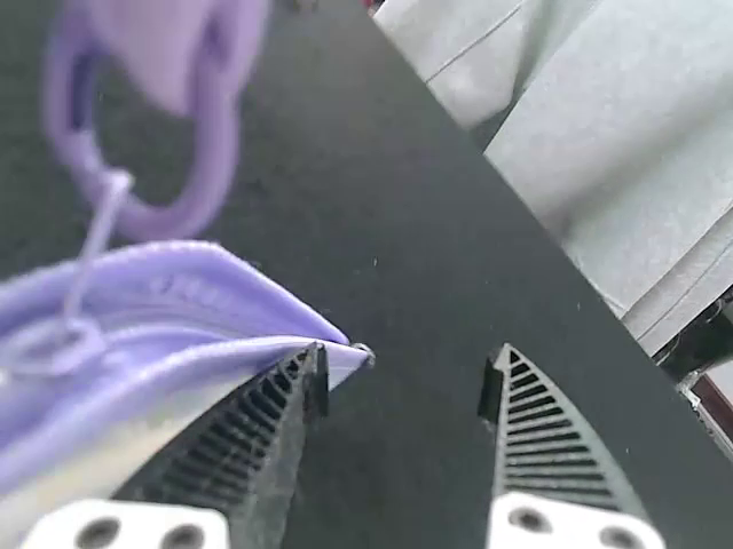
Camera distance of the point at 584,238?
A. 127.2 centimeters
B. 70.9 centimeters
B
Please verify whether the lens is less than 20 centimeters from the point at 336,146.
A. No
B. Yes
A
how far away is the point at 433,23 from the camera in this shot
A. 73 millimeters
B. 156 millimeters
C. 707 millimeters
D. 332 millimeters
C
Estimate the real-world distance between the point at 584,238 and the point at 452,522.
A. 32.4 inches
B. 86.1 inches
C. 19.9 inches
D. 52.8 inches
C
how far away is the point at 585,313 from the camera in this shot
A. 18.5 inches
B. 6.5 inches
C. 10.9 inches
A
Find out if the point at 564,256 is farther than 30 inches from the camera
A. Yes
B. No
B
